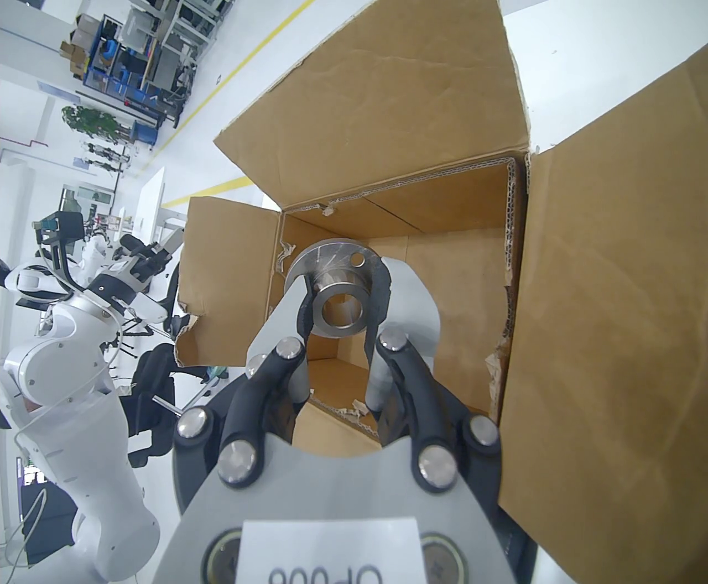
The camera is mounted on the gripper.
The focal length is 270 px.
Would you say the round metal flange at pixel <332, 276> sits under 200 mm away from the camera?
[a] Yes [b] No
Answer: a
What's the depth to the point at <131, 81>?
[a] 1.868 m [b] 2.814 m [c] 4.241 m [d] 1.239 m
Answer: c
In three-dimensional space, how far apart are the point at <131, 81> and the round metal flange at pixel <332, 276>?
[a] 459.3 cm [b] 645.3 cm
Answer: b
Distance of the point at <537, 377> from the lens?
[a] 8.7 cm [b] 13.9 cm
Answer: b
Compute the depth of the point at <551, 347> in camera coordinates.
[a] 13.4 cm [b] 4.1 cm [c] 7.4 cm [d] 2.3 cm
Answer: a
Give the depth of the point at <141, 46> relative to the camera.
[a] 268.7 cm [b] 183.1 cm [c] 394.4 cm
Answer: c
